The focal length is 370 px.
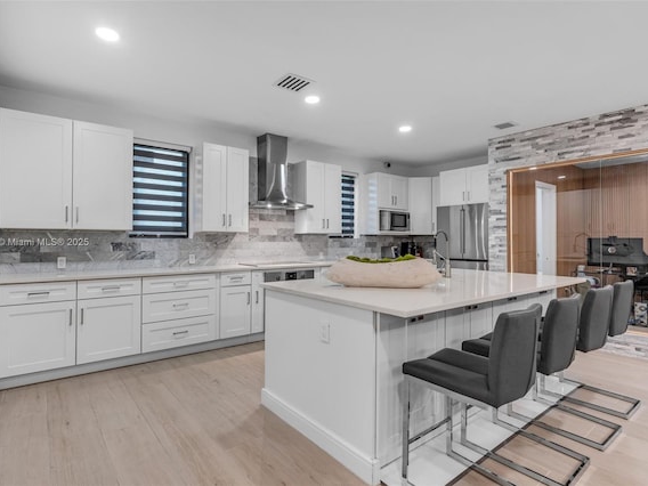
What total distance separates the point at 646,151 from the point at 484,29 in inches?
108

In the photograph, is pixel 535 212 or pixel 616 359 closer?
pixel 616 359

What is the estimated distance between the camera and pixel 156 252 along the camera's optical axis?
13.8 feet

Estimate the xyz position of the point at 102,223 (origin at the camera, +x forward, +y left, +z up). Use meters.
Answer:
(3.54, 2.17, 0.19)

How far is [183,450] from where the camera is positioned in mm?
2140

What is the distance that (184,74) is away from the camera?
3.07 metres

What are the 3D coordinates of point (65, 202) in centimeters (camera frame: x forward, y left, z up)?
(333, 238, 37)

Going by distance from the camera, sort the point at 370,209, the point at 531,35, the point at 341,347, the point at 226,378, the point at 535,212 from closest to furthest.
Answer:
the point at 341,347
the point at 531,35
the point at 226,378
the point at 535,212
the point at 370,209

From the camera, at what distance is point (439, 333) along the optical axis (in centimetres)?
234

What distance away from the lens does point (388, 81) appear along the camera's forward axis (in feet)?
10.8

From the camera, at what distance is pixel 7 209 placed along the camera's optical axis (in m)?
3.05

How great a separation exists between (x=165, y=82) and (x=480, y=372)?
326 cm

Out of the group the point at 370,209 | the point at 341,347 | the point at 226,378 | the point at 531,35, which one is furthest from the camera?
the point at 370,209

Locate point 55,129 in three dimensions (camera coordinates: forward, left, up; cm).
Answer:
(327, 243, 103)

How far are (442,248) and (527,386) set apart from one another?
4.44m

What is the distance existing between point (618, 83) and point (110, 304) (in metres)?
4.99

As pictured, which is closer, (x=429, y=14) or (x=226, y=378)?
(x=429, y=14)

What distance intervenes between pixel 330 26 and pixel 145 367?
3.33m

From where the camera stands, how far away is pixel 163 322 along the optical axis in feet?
12.2

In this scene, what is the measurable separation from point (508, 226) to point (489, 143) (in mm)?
1172

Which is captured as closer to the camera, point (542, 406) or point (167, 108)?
point (542, 406)

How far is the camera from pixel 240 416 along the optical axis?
2543 millimetres

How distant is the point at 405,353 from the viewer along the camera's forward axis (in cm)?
209
